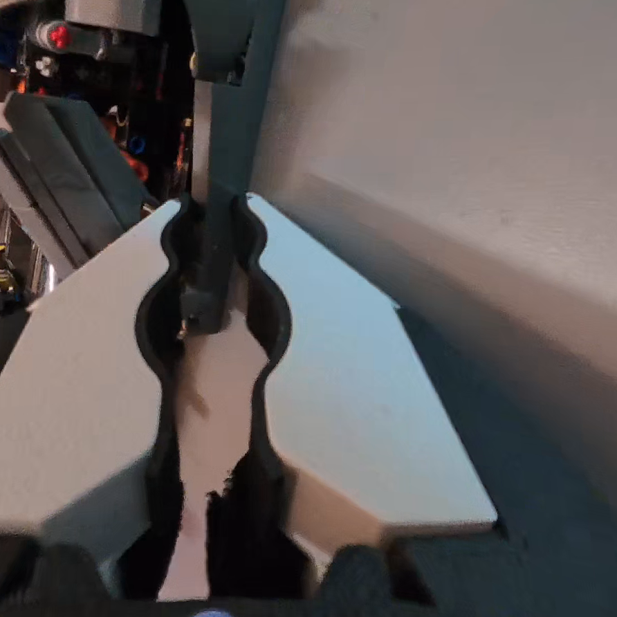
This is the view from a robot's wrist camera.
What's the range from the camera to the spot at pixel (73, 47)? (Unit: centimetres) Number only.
12.2

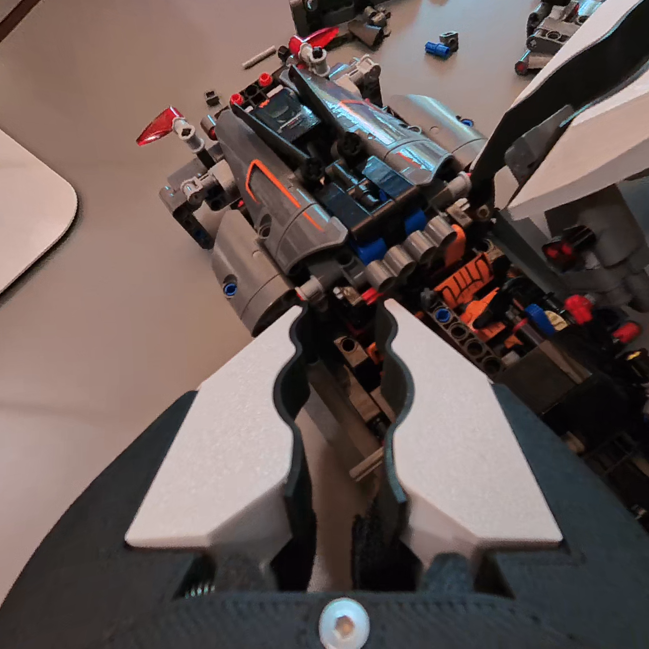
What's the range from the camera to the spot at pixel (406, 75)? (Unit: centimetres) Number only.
24.1

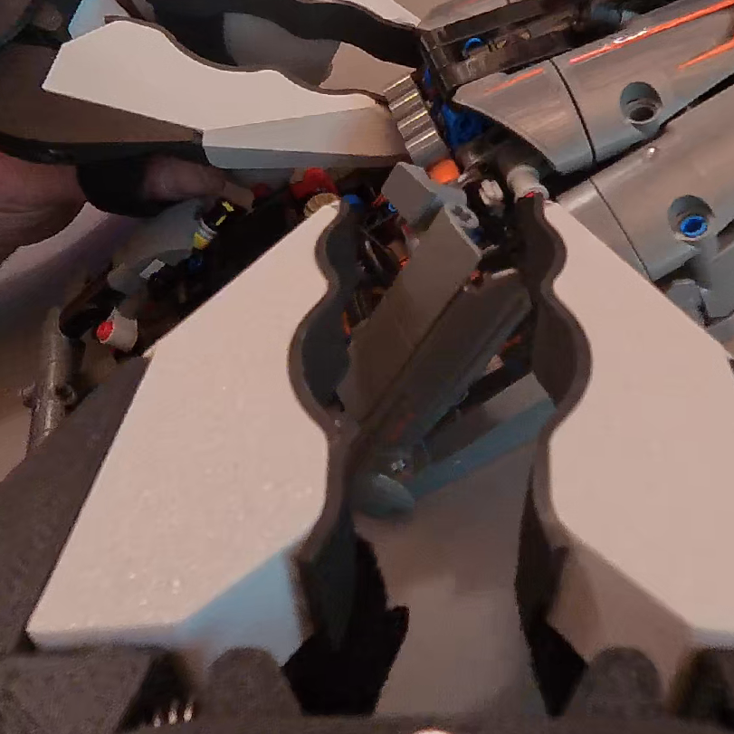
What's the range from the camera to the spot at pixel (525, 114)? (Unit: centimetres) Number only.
14.0

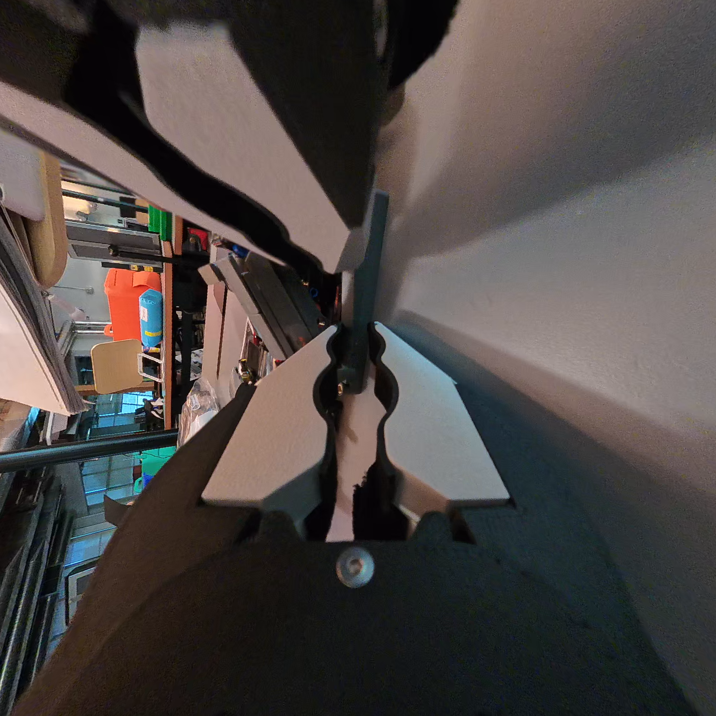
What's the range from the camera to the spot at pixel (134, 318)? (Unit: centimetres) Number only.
191.6

